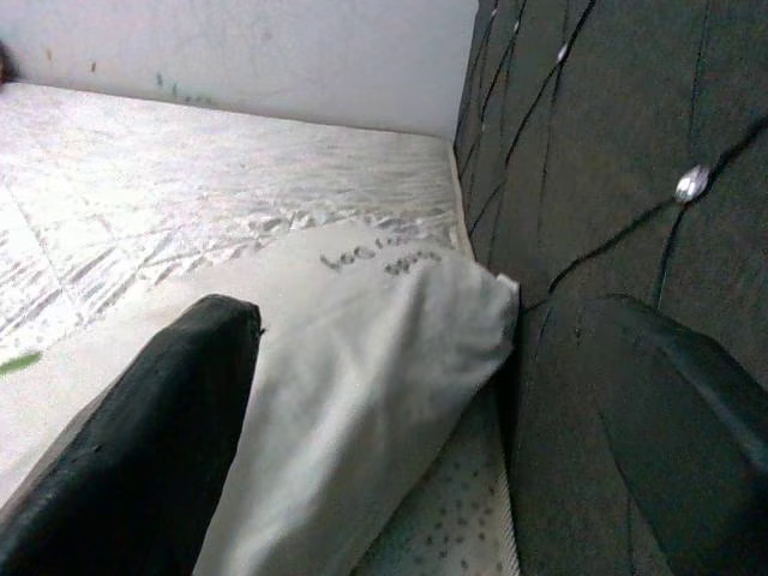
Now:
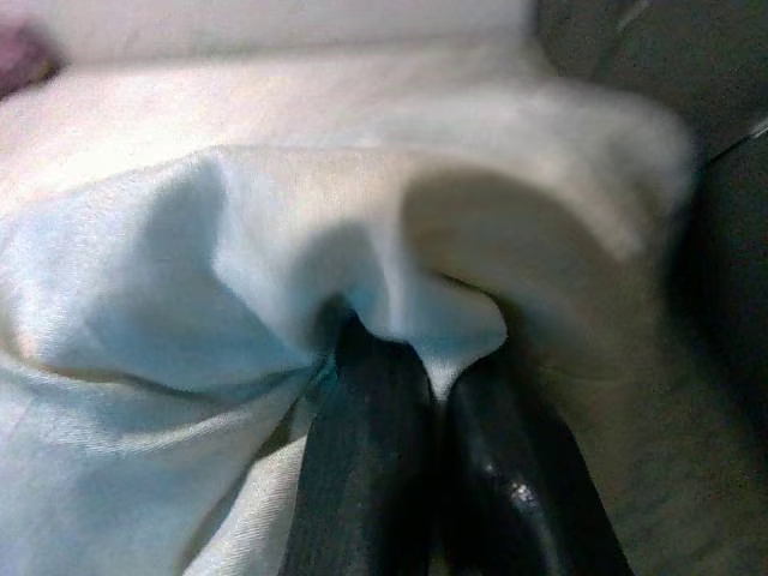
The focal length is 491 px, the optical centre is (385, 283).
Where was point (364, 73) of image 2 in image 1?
[306, 149]
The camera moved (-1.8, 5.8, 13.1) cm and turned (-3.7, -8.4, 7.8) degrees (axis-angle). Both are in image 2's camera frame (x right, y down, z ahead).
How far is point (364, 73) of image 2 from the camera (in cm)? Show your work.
Same point in image 1: (306, 149)
Lens distortion: small
With the camera's turn undone = (306, 149) rotated by (3.7, 8.4, -7.8) degrees = (358, 124)
Parallax in y = 124 - 73 = 51 px
Pixels from centre = 124 - 283 = -159 px
Depth = (focal length * move down - pixels from centre * move ahead) / parallax = (491 * 5.8 - (-159) * 13.1) / 51 = (2847.8 - (-2082.9)) / 51 = 4930.7 / 51 = 96.7 cm
